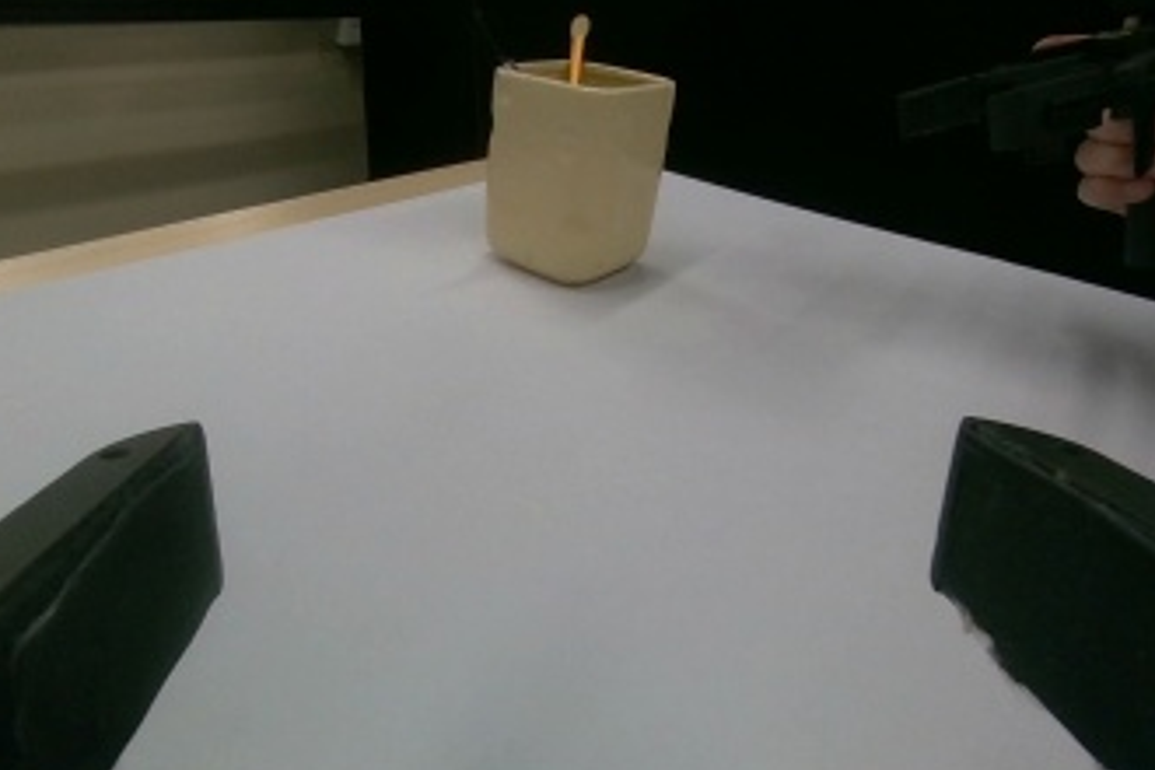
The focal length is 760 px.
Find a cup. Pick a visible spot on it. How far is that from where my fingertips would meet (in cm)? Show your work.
Where the fingertips would meet: pixel (571, 443), depth ~ 11.2 cm
Cup: pixel (582, 173), depth ~ 40.1 cm
Ahead = object depth - fingertip depth = 40.1 - 11.2 = 28.9 cm
Right of the fingertips ~ 3.4 cm
Down from the fingertips ~ -12.6 cm
Straight-line distance = sqrt(ahead**2 + right**2 + down**2) = sqrt(28.9**2 + 3.4**2 + (-12.6)**2) = 31.7 cm
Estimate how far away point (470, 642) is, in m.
0.22
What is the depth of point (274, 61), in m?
1.62
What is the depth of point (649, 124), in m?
0.41
